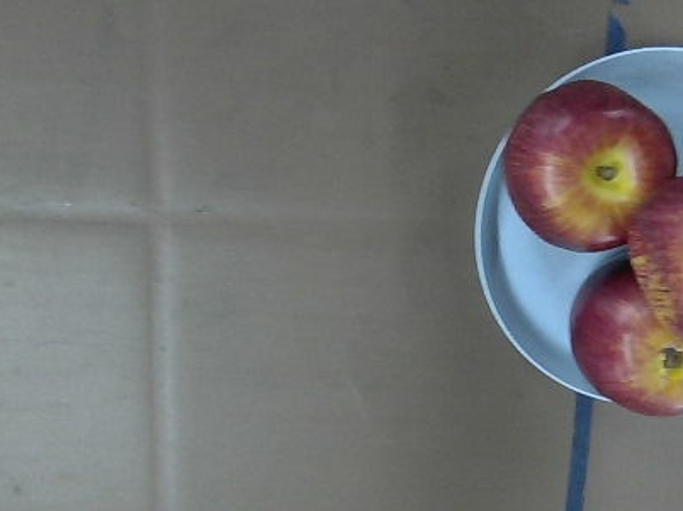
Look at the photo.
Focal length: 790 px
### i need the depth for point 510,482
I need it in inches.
Roughly 17.3 inches.

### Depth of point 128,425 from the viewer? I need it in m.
Looks like 0.443 meters.

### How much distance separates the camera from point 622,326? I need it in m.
Roughly 0.360 meters from the viewpoint.

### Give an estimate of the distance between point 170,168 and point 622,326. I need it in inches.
9.5 inches

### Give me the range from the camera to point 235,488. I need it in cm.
Depth: 44.6 centimeters.

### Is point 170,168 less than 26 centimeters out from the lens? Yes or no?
no

